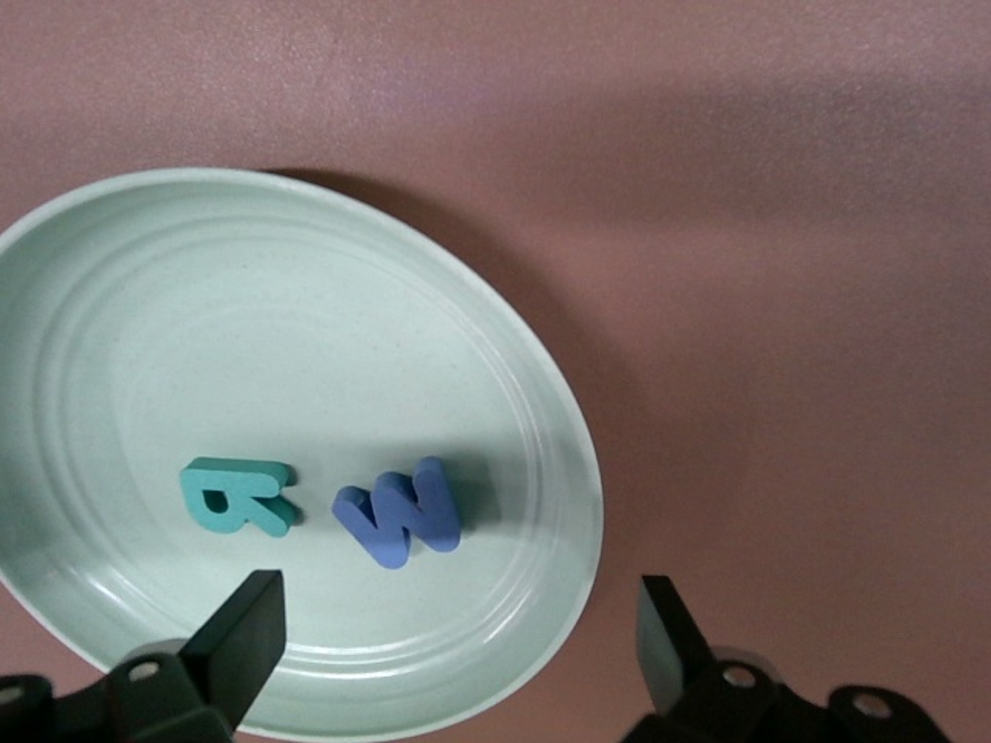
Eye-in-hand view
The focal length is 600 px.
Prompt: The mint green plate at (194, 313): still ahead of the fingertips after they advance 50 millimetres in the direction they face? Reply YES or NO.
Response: NO

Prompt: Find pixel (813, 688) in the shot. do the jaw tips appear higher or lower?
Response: In the shot, the jaw tips appear higher than pixel (813, 688).

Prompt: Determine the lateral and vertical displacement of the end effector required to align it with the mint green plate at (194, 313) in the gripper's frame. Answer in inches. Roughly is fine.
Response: To center the mint green plate at (194, 313) on the tool axis, the gripper moves 3 inches left and 3 inches up.

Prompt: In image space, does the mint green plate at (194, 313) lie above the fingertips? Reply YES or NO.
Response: YES.

